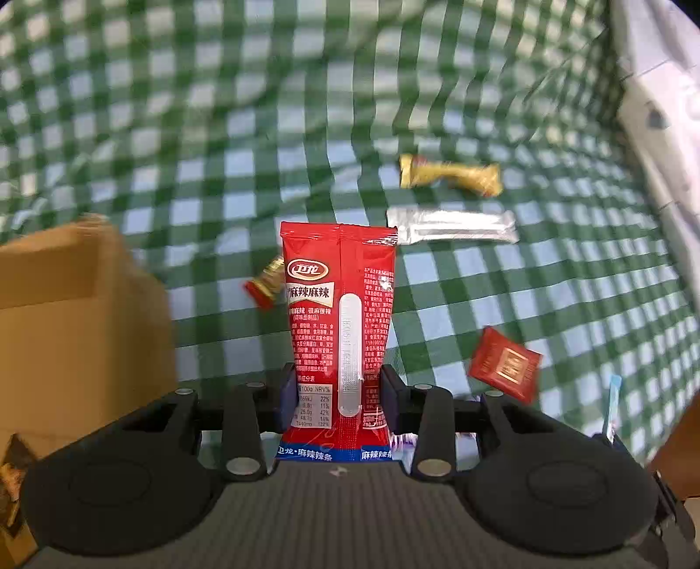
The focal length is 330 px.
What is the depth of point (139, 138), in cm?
28.8
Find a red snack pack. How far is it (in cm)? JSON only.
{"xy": [339, 273], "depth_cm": 14.6}
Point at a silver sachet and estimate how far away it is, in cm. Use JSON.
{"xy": [416, 224], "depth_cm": 33.4}
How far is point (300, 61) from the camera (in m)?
0.30
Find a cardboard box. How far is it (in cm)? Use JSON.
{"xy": [86, 328], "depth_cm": 23.1}
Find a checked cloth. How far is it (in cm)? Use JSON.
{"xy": [200, 123], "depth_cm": 31.0}
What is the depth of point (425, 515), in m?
0.04
